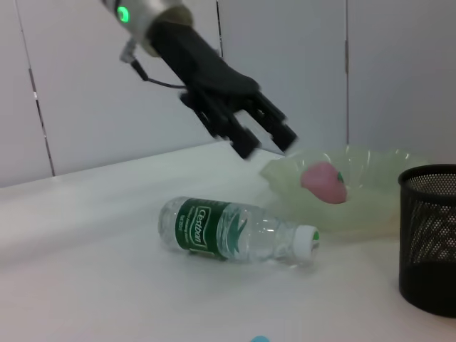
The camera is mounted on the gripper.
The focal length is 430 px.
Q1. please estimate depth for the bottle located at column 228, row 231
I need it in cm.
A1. 44.1

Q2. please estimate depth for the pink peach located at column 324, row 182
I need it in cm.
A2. 56.8

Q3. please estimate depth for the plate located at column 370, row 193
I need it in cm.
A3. 61.7

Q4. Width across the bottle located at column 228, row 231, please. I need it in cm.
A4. 6.1

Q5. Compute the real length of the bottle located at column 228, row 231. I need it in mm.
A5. 180

